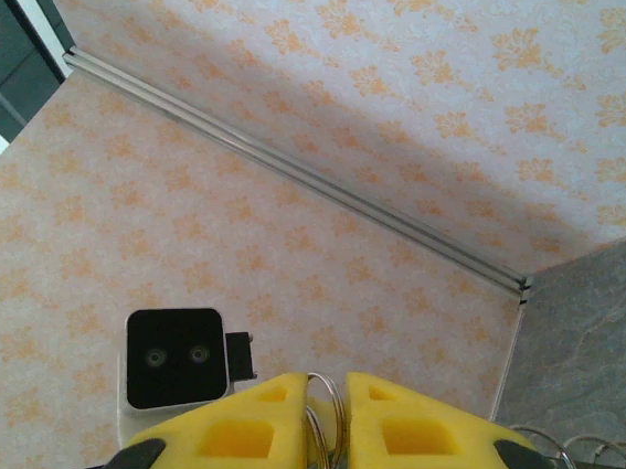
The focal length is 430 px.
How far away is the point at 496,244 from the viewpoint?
750 millimetres

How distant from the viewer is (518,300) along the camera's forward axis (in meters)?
0.82

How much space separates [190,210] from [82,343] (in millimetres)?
272

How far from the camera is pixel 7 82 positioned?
8.438 ft

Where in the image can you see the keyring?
(324, 379)

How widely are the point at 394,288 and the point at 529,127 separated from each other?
387 millimetres

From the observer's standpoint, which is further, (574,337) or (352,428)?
(574,337)

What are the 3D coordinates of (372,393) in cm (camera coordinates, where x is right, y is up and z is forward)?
(1.1, -3.0, 8.0)

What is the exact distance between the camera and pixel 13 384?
0.65 meters

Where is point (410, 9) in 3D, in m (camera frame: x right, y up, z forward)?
(0.099, 0.229, 0.431)

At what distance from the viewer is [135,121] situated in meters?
0.80

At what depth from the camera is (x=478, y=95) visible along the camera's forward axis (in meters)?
0.48

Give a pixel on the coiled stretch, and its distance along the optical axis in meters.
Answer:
[589, 451], 0.462 meters

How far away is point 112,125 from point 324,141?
39.5 cm

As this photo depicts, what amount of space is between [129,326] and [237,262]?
58.2 cm

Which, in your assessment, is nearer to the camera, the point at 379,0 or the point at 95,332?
the point at 379,0

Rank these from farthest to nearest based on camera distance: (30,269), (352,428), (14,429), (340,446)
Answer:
(30,269) → (14,429) → (340,446) → (352,428)

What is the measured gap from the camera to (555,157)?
51.1cm

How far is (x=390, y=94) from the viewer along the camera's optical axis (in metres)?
0.55
